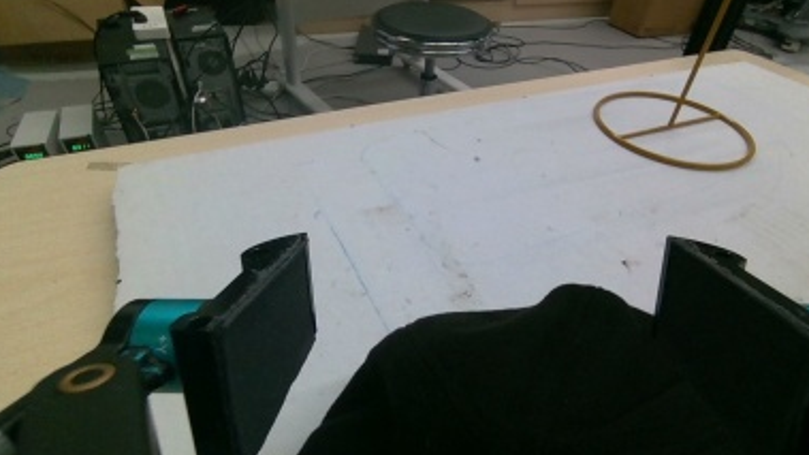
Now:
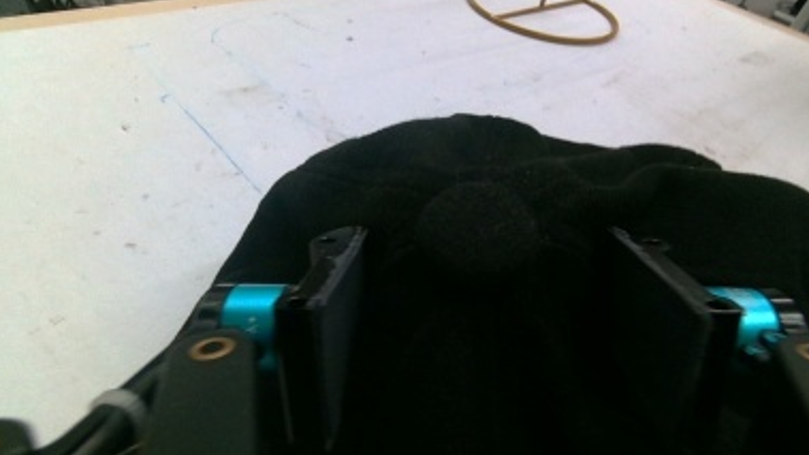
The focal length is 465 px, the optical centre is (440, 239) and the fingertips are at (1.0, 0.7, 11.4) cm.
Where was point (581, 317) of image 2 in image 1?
out of view
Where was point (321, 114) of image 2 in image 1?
[441, 238]
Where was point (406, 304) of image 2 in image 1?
out of view
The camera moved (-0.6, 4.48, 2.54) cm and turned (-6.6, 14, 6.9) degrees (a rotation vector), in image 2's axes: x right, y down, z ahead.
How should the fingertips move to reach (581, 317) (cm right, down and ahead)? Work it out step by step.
In image 1: out of view, so can't triangulate
Depth by eye ≈ 10.1 cm
Right of the camera = (x - centre x) · depth / focal length = (581 - 440) · 10.1 / 465 = 3.1 cm
Down from the camera = (y - centre y) · depth / focal length = (317 - 239) · 10.1 / 465 = 1.7 cm
From the fingertips = (right, down, depth) - fingertips = (3.1, 1.7, 10.1) - (1.0, 0.7, 11.4) = (2.1, 1.0, -1.3) cm
Would the fingertips close on that exact spot? maybe
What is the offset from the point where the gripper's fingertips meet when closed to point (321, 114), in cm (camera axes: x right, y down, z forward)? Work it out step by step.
In image 1: (441, 238)
Lens distortion: small
With the camera's turn undone = (441, 238) rotated by (6.6, -14, -6.9) degrees = (321, 190)
Shift in y = 190 - 114 = 76 px
Pixels from centre = 190 - 239 = -49 px
Depth = (focal length · move down - pixels from centre · move ahead) / shift = (465 · 4.48 - (-49) · 2.54) / 76 = (2083.2 - (-124.46)) / 76 = 2207.66 / 76 = 29.0 cm
Right of the camera = (x - centre x) · depth / focal length = (321 - 440) · 29.0 / 465 = -7.4 cm
Down from the camera = (y - centre y) · depth / focal length = (114 - 239) · 29.0 / 465 = -7.8 cm
From the fingertips = (right, down, depth) - fingertips = (-7.4, -7.8, 29.0) - (1.0, 0.7, 11.4) = (-8.4, -8.5, 17.6) cm
Would the fingertips close on that exact spot? no
